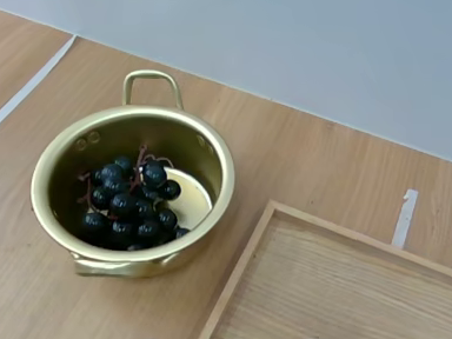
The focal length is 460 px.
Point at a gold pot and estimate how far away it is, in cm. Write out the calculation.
Location: (175, 134)
Edge pixels: (64, 247), (207, 124)
Span in the image = sqrt((207 - 64)^2 + (247 - 124)^2) = 189 px
Physical span ≈ 16.5 cm
Distance = focal length * physical span / span in the image = 460 * 16.5 / 189 = 40.2 cm
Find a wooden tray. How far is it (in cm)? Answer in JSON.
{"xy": [437, 338], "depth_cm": 39.8}
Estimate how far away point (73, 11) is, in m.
0.543
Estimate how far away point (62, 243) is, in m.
0.344
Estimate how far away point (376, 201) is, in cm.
47.9
